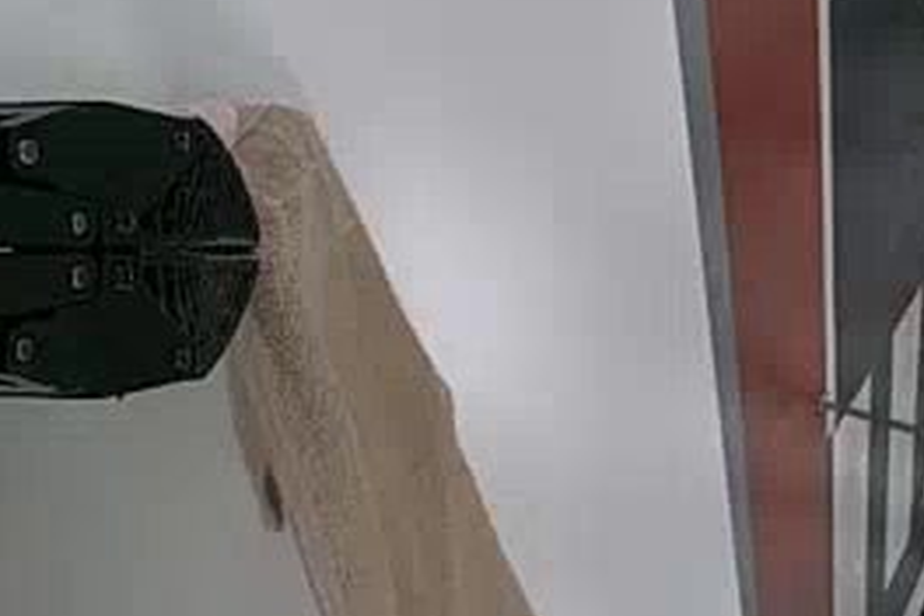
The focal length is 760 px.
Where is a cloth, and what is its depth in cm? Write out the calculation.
Pixel: (344, 407)
Opposite edges: (241, 445), (433, 368)
Apparent size = √((433 − 241)² + (445 − 368)²) = 207 px
Actual size ≈ 10.4 cm
Distance = focal length × actual size ÷ apparent size = 760 × 10.4 ÷ 207 = 38.2 cm
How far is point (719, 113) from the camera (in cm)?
231.0
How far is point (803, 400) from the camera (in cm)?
331.7
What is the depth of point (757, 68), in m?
2.474
